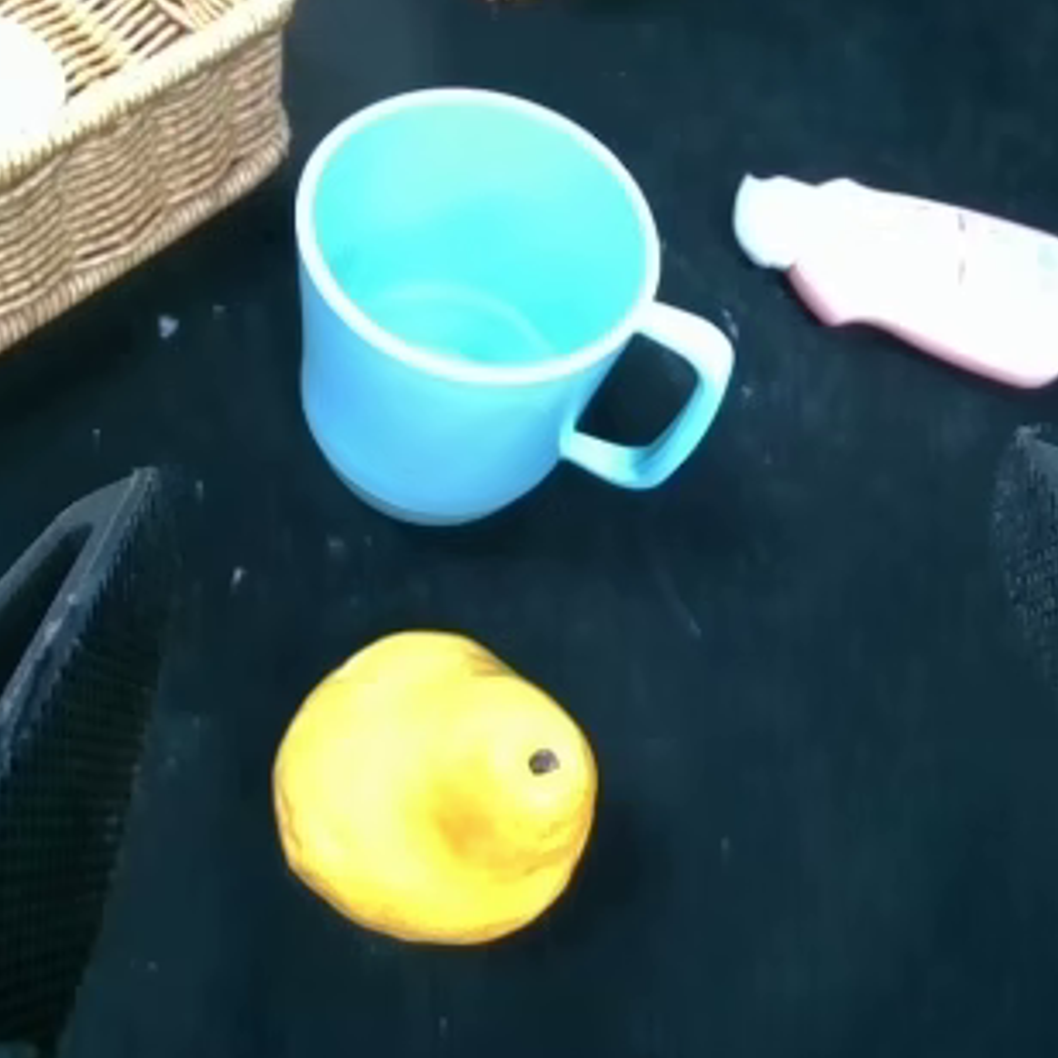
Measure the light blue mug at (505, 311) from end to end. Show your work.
True size ≈ 9.6 cm
Endpoints: (464, 91), (537, 482)
Size in pixels = √((537 − 464)² + (482 − 91)²) = 398 px
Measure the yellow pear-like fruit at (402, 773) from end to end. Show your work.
True size ≈ 7.0 cm
Endpoints: (304, 701), (562, 890)
Size in pixels = √((562 − 304)² + (890 − 701)²) = 320 px
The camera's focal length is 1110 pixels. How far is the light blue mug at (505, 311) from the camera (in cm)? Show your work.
Distance = focal length × true size / size in pixels = 1110 × 9.6 / 398 = 26.8 cm
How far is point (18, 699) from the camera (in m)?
0.08
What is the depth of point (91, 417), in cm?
30.9
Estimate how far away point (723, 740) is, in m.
0.30
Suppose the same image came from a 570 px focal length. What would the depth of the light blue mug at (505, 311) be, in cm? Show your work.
Distance = focal length × true size / size in pixels = 570 × 9.6 / 398 = 13.7 cm
